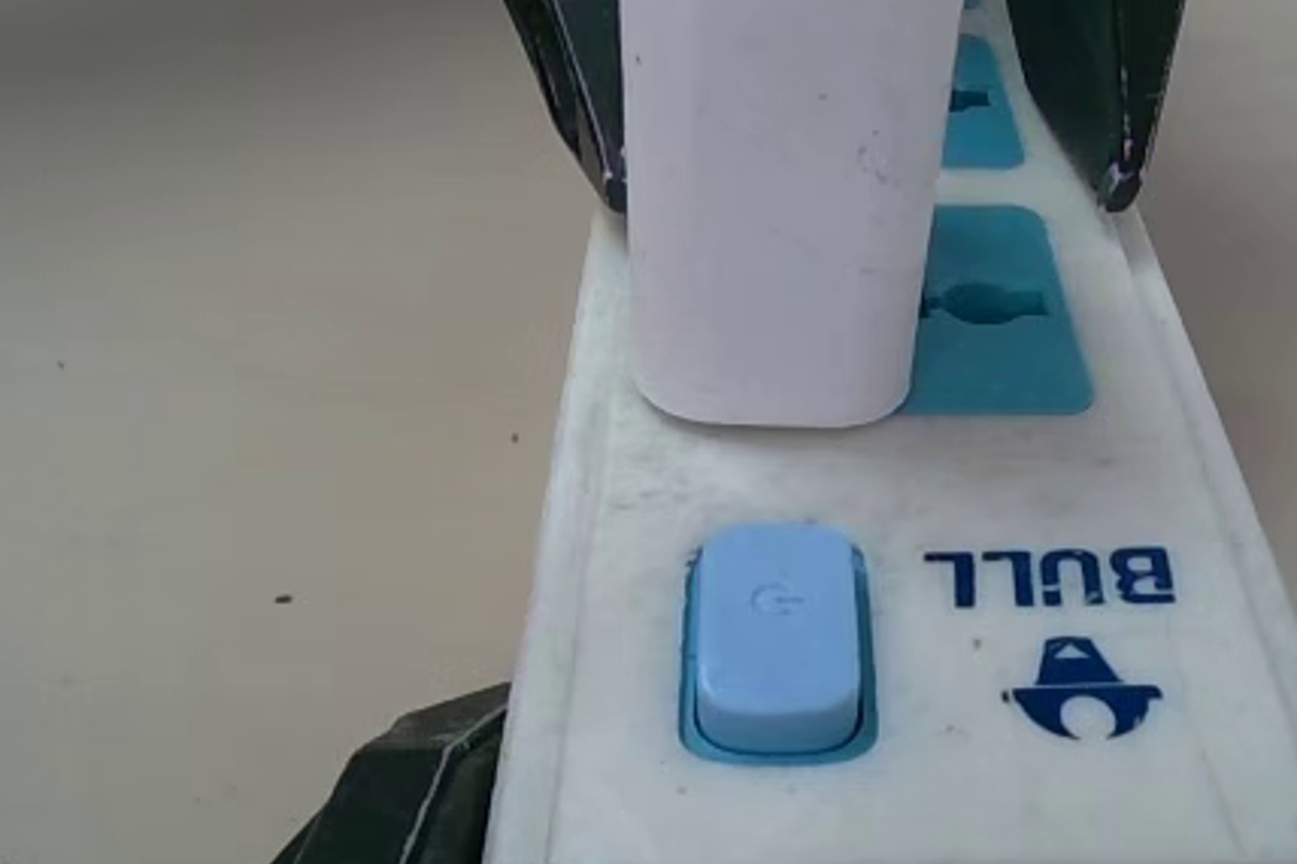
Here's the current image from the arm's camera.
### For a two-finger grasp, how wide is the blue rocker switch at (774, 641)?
Roughly 1.2 cm

